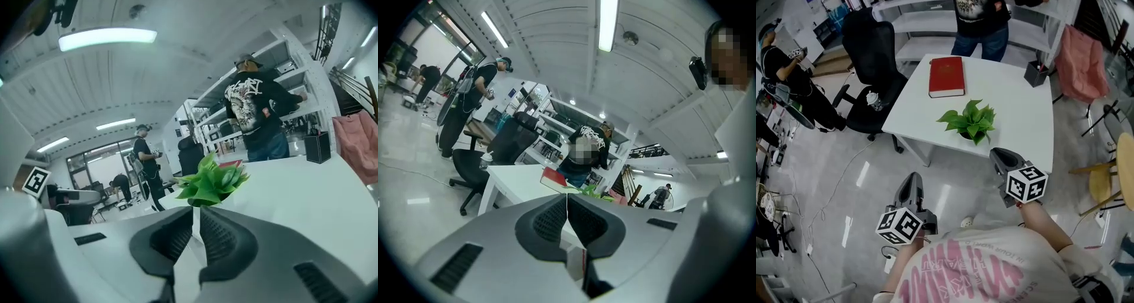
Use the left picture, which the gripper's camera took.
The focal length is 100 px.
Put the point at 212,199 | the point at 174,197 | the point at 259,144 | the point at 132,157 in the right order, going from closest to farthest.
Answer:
the point at 212,199, the point at 174,197, the point at 259,144, the point at 132,157

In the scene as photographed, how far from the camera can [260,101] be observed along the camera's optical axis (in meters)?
0.630

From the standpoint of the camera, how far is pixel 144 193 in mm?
1572

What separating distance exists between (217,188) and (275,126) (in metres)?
0.796

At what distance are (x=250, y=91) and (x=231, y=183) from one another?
82.1 centimetres

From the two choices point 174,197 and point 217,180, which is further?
point 174,197

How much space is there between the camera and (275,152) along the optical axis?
645mm

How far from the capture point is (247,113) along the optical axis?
71.2 cm

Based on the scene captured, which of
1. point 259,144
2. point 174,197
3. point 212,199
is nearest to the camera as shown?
point 212,199

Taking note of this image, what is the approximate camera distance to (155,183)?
1.634 m

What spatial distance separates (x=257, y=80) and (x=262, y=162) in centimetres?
65.9

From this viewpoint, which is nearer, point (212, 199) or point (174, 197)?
point (212, 199)

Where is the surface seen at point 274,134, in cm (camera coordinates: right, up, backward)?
(66.7, 14.7, -62.8)

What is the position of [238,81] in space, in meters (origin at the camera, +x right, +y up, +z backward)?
(0.419, 0.615, -0.707)

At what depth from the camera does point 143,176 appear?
160.6 cm

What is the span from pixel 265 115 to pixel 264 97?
0.150 metres

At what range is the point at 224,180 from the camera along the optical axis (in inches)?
7.64

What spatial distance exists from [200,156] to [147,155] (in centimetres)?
95.1

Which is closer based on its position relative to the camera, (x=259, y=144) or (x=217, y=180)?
(x=217, y=180)

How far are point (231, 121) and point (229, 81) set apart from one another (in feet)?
3.060

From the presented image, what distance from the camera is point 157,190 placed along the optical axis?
5.350 feet

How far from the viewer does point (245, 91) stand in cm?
67.2

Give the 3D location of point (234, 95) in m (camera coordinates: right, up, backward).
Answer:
(0.389, 0.495, -0.755)
